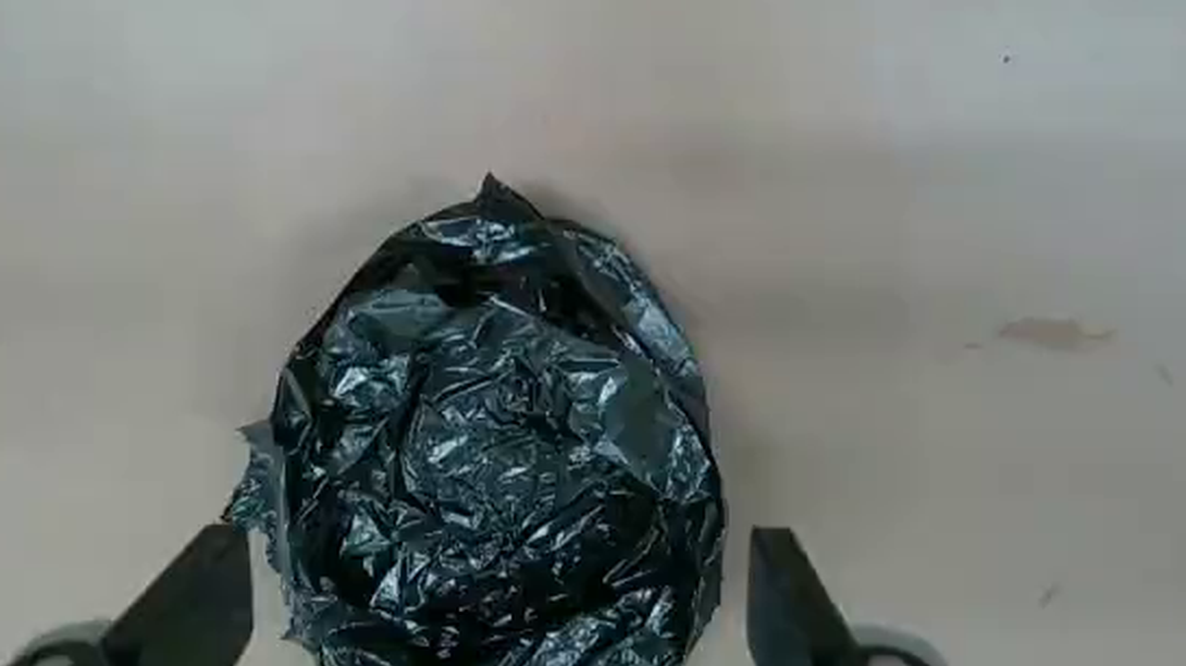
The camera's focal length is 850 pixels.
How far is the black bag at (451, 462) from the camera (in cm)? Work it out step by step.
Actual span ≈ 31.0 cm
Edge pixels: (283, 374), (718, 604)
Span in the image = √((718 - 283)² + (604 - 374)²) = 492 px
Distance = focal length · actual span / span in the image = 850 · 31.0 / 492 = 53.6 cm
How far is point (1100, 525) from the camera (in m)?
0.614
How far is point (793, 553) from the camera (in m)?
0.128
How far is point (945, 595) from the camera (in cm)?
62.6
